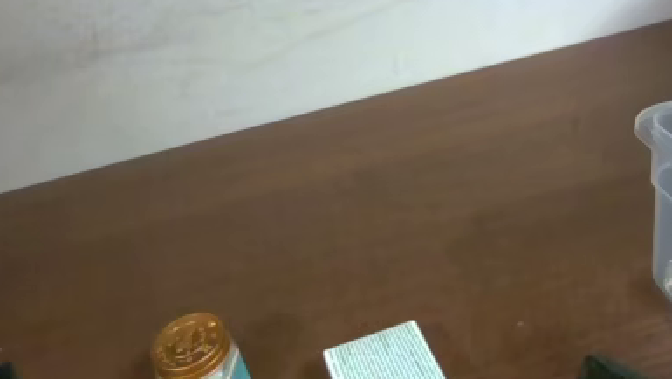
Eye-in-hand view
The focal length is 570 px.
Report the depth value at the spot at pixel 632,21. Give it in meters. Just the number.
0.627
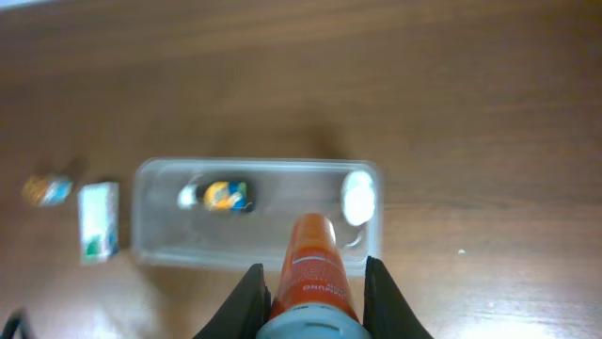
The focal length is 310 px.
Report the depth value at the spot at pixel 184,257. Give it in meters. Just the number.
0.504
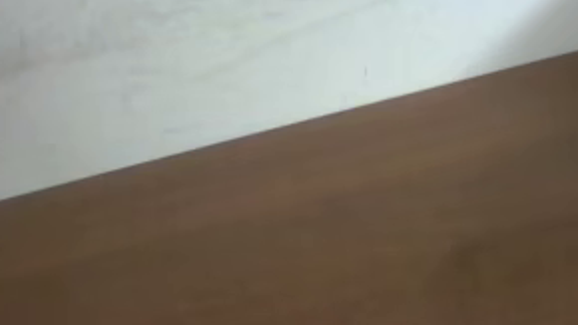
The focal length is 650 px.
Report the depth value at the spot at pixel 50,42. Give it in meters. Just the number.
0.564
